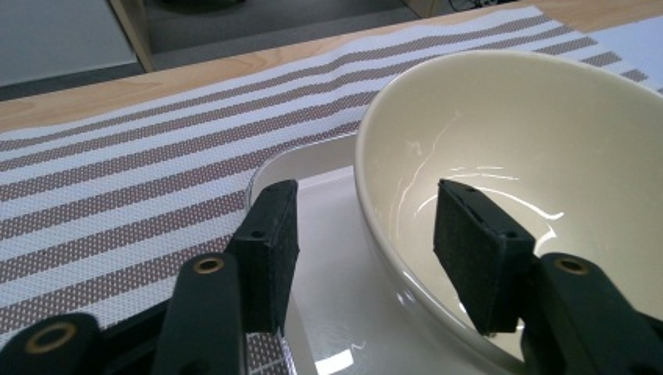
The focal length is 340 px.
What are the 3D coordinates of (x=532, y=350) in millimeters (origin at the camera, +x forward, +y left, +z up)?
(64, -39, -31)

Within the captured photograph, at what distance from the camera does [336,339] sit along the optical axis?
129mm

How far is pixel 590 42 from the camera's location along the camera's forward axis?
263mm

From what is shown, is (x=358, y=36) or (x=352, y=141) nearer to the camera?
(x=352, y=141)

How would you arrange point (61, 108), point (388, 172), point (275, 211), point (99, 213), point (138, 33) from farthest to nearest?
point (138, 33), point (61, 108), point (99, 213), point (388, 172), point (275, 211)

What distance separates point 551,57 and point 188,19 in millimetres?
1534

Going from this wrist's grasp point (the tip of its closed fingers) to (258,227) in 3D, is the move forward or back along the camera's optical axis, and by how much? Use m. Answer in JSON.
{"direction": "back", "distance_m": 0.034}

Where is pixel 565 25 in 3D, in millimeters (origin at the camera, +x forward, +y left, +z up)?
(278, -195, 134)

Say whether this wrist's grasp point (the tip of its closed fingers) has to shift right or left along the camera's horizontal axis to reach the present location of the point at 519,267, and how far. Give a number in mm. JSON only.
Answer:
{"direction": "right", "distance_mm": 27}

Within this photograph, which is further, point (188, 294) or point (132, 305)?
point (132, 305)

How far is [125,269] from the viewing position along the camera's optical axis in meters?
0.145

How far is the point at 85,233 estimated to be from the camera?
155 mm

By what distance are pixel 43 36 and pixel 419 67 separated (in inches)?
48.29

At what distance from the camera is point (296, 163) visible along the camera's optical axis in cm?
16.7

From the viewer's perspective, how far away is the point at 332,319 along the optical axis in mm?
133

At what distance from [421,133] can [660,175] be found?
0.274 feet

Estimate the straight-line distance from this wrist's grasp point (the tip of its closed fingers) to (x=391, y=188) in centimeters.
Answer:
2.7

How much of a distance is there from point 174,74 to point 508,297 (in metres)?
0.265

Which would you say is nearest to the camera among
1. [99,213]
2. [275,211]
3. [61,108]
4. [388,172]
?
[275,211]

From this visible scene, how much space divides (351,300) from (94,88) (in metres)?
0.244

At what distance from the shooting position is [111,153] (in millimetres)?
184

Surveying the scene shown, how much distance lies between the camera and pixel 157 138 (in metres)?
0.192

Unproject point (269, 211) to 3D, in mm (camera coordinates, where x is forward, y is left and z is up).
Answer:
(86, 15, -6)

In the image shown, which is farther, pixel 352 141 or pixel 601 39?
pixel 601 39

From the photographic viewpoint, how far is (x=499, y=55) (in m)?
0.128

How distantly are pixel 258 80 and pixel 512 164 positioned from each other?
0.167 meters

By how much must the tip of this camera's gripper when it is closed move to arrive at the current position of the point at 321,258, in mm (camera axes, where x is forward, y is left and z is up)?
(36, 15, -25)
